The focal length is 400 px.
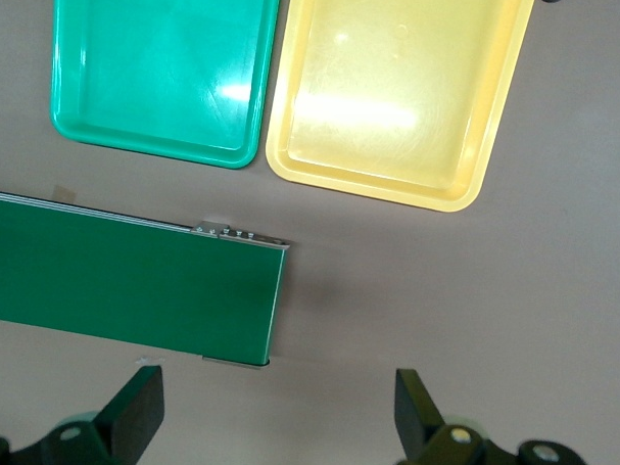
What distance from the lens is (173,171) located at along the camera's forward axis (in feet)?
1.67

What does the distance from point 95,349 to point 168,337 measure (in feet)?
0.54

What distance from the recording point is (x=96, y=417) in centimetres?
11.4

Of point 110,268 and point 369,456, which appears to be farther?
point 369,456

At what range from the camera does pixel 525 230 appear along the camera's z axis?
1.692 ft

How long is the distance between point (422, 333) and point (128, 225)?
40.6 cm

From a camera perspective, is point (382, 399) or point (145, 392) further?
point (382, 399)

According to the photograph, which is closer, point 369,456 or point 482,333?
point 482,333

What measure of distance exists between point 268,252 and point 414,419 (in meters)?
0.35

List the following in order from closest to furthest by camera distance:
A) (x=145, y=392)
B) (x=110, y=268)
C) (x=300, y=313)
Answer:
(x=145, y=392) < (x=110, y=268) < (x=300, y=313)

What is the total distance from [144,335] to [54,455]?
41.1cm

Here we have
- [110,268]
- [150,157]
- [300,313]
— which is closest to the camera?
[110,268]

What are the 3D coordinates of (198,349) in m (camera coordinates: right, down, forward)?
(-0.136, 0.143, 0.482)

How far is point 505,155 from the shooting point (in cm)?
49.7

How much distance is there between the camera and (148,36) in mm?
474

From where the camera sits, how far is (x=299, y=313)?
0.54 metres

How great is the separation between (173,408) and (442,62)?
0.60 m

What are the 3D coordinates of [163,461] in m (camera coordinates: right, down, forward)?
(-0.225, 0.352, 0.600)

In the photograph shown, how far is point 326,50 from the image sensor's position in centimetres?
47.3

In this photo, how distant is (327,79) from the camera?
1.574ft

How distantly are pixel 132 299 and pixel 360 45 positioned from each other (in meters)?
0.41

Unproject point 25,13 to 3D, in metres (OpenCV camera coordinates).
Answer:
(-0.342, -0.263, 0.472)

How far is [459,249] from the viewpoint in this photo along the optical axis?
1.714ft
